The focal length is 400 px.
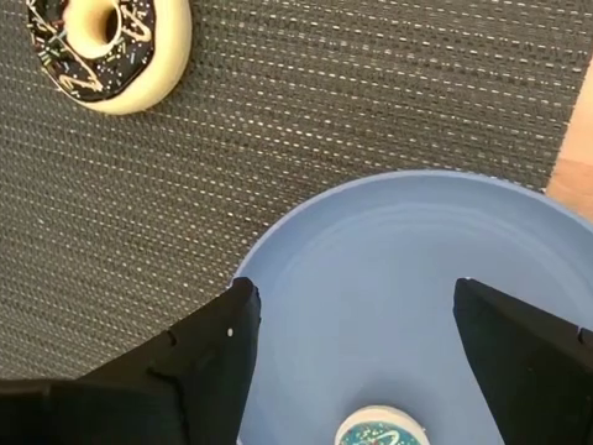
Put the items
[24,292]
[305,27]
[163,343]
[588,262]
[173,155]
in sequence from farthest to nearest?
[24,292] → [173,155] → [305,27] → [588,262] → [163,343]

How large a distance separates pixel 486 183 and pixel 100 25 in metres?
0.186

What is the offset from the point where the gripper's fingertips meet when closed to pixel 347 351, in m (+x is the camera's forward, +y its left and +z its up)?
(0.095, -0.009, -0.047)

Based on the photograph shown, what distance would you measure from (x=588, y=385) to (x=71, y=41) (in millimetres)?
230

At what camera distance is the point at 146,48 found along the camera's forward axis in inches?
7.21

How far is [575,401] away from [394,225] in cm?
12.4

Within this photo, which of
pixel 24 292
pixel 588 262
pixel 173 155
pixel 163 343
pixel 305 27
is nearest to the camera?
pixel 163 343

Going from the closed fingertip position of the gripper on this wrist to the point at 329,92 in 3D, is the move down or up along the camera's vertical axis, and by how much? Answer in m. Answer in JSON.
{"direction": "up", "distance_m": 0.081}

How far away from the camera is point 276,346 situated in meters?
0.206

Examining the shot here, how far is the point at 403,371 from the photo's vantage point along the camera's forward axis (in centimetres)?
19.7

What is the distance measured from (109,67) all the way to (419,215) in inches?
6.15

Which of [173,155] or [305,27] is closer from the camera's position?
[305,27]

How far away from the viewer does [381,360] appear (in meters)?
0.199

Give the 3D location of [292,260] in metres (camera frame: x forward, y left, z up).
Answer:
(0.195, 0.002, -0.018)

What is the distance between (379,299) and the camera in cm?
19.4

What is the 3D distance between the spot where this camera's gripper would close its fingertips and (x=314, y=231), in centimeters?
8.3

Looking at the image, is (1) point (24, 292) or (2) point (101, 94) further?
(1) point (24, 292)

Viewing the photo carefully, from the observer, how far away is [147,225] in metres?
0.234

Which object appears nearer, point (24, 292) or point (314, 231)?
point (314, 231)

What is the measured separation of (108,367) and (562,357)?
2.88 inches

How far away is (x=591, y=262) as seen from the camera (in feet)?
0.495

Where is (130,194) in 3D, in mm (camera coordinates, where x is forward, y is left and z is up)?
(234, 94, 16)

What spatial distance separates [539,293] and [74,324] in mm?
268

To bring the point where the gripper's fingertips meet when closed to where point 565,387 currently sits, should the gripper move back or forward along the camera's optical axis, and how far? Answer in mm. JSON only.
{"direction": "back", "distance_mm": 45}

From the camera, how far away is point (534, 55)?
6.39 inches

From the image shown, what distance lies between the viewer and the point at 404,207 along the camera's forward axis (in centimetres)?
17.4

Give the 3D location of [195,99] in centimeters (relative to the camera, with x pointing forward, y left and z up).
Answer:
(21.1, 5.2, 6.4)
